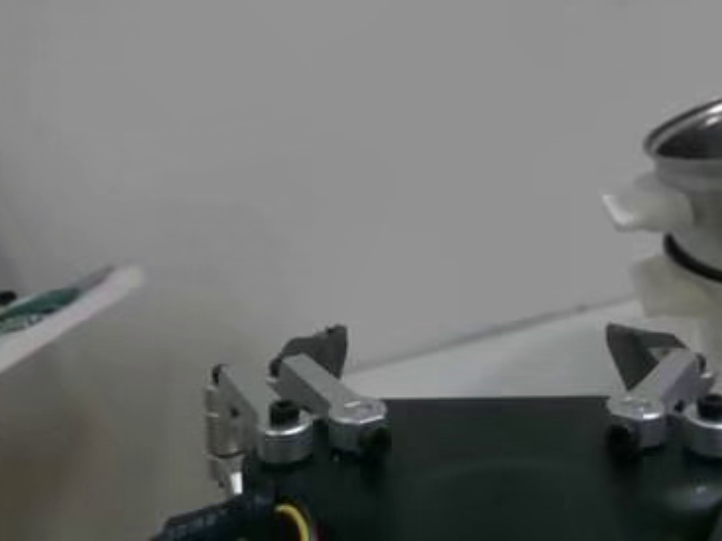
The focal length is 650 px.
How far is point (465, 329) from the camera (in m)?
0.768
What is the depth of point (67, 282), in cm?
77.3
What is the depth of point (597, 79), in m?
0.699
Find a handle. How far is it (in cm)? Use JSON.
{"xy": [646, 207], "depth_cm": 38.8}
